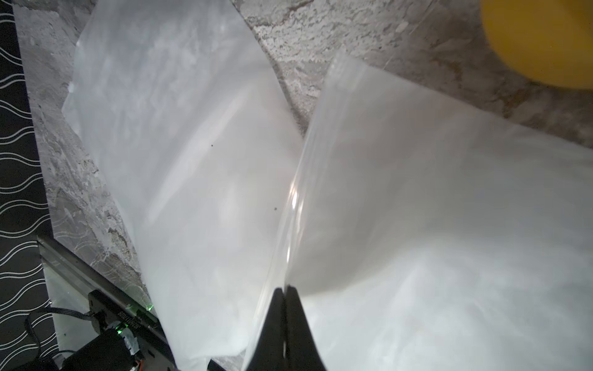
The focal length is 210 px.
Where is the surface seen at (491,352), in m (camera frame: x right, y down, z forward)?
(0.107, 0.083, 0.108)

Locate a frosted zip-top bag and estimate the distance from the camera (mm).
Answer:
[433,192], 117 mm

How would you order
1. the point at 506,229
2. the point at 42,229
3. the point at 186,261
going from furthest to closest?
the point at 42,229 → the point at 186,261 → the point at 506,229

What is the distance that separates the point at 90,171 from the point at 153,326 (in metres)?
0.210

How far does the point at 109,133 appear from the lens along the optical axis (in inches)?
9.23

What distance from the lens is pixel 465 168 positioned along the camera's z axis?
11.0cm

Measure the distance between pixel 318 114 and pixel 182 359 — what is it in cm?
30.0

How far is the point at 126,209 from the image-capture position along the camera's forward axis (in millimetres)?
250

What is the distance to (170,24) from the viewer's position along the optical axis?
0.172 m

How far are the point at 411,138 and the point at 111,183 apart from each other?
31.7cm

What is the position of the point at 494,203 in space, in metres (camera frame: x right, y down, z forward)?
(0.107, 0.010, 0.107)

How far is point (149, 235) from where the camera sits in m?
0.237

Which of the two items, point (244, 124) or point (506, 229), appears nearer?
point (506, 229)

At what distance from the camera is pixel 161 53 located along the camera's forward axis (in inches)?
7.13

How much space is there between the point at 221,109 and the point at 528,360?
0.227m

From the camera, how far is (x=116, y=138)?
0.230m

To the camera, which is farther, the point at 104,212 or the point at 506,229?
the point at 104,212

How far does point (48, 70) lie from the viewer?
0.887 ft
